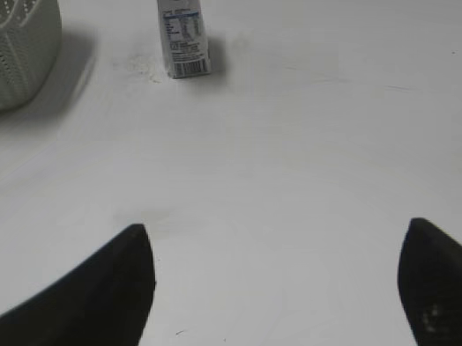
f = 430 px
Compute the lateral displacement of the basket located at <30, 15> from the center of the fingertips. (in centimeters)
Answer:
left: 19.9 centimetres
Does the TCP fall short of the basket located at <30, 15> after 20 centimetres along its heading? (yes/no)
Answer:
yes
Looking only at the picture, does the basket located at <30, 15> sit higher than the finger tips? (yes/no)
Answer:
yes
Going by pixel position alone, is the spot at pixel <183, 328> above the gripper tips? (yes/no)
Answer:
no
